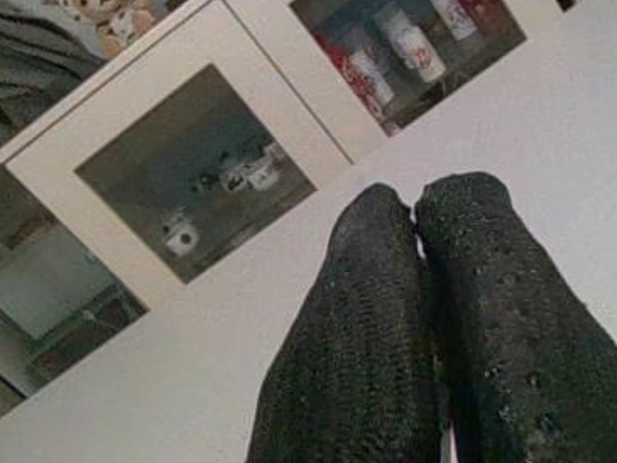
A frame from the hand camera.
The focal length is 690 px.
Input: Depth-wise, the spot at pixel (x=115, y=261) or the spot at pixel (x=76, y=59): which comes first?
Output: the spot at pixel (x=115, y=261)
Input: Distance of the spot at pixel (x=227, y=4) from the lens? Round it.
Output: about 33 in
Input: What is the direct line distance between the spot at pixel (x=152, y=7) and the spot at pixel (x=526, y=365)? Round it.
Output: about 43 in
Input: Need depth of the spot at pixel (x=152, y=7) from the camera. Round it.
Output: about 42 in
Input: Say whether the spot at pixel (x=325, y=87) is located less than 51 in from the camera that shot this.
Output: yes
